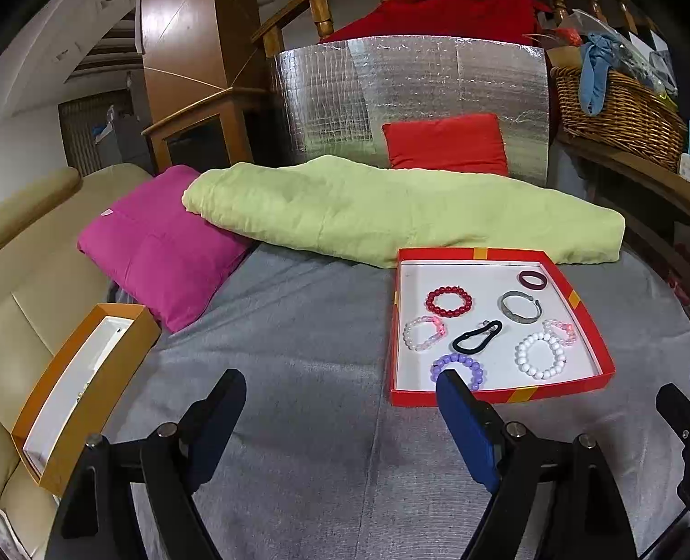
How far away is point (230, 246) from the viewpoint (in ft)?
1.66

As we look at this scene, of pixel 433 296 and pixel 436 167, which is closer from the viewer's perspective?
pixel 433 296

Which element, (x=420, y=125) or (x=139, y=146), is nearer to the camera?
(x=420, y=125)

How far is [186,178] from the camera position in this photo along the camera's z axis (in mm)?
576

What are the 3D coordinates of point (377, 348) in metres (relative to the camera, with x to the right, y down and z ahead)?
(0.040, 0.081, 0.325)

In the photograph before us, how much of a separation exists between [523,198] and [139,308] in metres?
0.74

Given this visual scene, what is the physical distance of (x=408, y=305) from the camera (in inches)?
14.70

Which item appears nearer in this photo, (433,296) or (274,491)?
(274,491)

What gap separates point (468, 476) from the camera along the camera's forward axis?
17.7 cm

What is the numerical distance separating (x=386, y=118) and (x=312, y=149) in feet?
0.99

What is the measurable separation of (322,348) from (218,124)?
2.739 feet

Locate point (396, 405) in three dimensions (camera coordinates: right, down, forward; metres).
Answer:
(0.051, 0.122, 0.252)

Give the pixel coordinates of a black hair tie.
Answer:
[477, 337]

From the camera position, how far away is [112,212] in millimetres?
437

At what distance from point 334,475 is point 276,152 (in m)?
1.06

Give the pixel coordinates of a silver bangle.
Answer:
(520, 307)

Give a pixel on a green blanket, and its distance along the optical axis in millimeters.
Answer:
(385,214), 446 millimeters

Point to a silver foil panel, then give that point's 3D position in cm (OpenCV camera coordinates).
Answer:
(408,86), at (21.7, -66.6, 77.4)

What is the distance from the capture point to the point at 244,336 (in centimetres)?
36.4

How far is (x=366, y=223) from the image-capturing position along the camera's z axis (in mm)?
439

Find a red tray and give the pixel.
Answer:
[590, 320]

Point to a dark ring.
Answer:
(533, 280)

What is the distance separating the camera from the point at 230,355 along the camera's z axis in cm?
33.9
